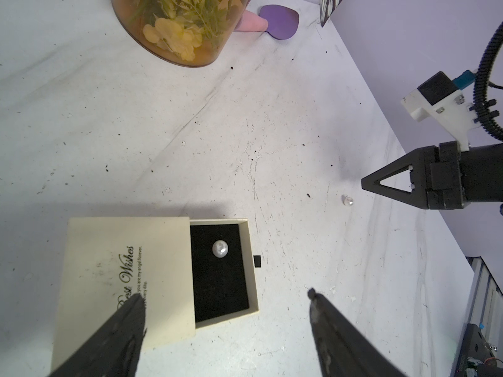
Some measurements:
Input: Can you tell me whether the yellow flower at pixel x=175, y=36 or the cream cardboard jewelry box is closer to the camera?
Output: The cream cardboard jewelry box.
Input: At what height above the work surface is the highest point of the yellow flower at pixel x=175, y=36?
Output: 4.6 cm.
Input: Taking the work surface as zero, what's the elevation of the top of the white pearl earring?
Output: 3.1 cm.
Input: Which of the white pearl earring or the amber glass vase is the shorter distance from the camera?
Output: The white pearl earring.
